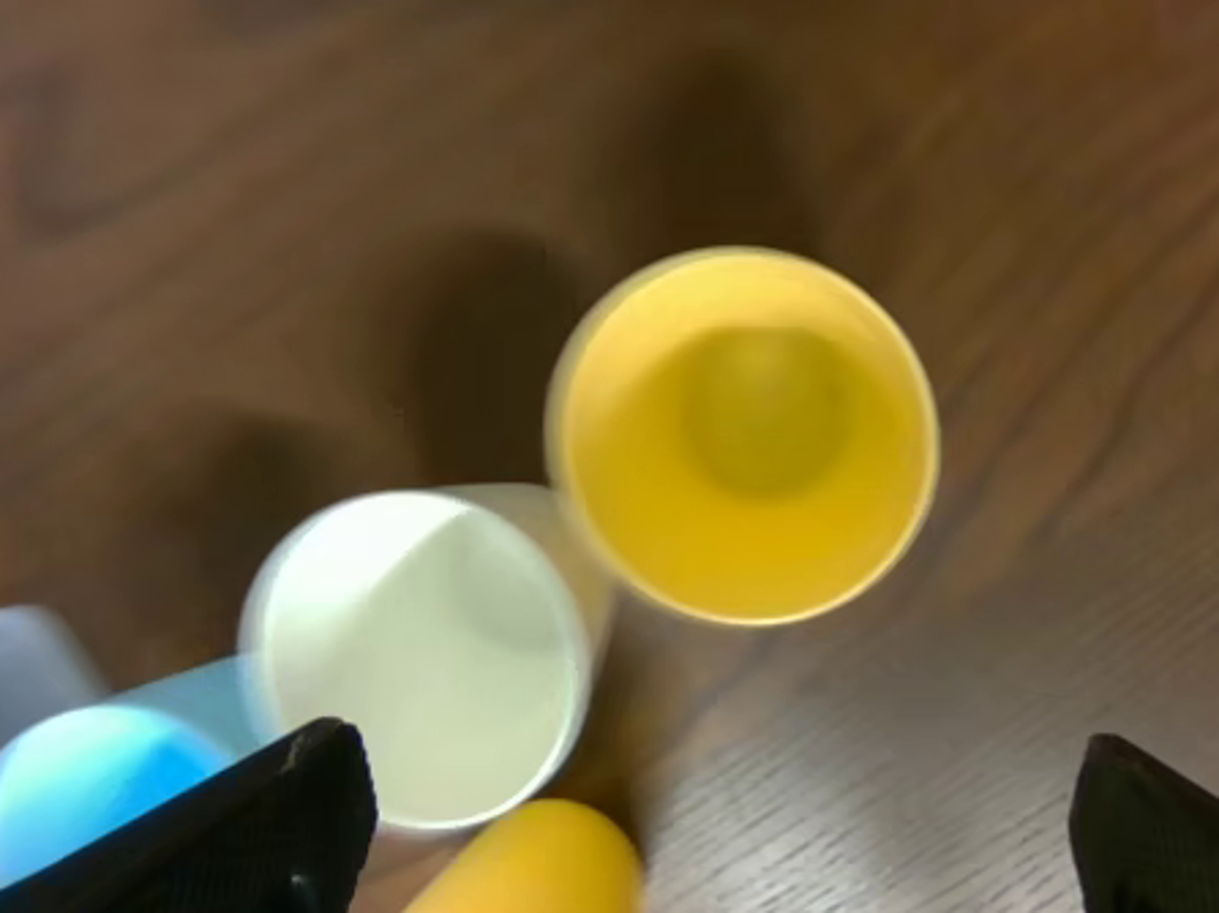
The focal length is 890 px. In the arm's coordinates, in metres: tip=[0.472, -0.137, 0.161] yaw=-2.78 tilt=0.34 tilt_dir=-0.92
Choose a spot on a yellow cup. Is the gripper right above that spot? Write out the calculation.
Yellow cup: pixel (745, 431)
Where the gripper would land: (755, 602)
Gap right in the picture ≈ -0.008 m
Gap up in the picture ≈ 0.033 m
Picture right, in the arm's axes = (cos(yaw), sin(yaw)) = (cos(-2.78), sin(-2.78)) = (-0.935, -0.354)
Picture up, in the arm's axes = (-sin(yaw), cos(yaw)) = (0.354, -0.935)
Move = gap right × picture right + gap up × picture up = -0.008 × (-0.935, -0.354) + 0.033 × (0.354, -0.935) = (0.019, -0.028) m
New position = tip + move = (0.472, -0.137) + (0.019, -0.028) = (0.491, -0.165) m
Length of the move = √(0.019² + (-0.028)²) = 0.034 m
Lined up (within 0.02 m)? 0.034 ≥ 0.02, so no
